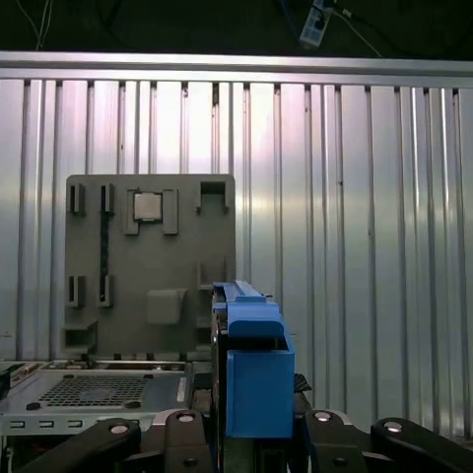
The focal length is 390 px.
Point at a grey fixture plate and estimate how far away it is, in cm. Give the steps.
Pixel: (150, 267)
Edge pixels: (149, 174), (149, 355)
Span in pixels = 355 - 174 = 181 px
Actual span ~ 22.0 cm
Distance from the camera = focal length * actual span / span in pixels = 390 * 22.0 / 181 = 47.4 cm
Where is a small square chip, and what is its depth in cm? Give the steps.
Pixel: (146, 206)
Edge pixels: (147, 192), (147, 221)
Span in pixels = 221 - 192 = 29 px
Actual span ~ 3.5 cm
Distance from the camera = focal length * actual span / span in pixels = 390 * 3.5 / 29 = 47.1 cm
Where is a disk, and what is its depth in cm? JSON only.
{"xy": [253, 374], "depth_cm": 11.8}
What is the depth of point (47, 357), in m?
0.473
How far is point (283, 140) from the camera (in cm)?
50.4
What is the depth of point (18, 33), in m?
1.338
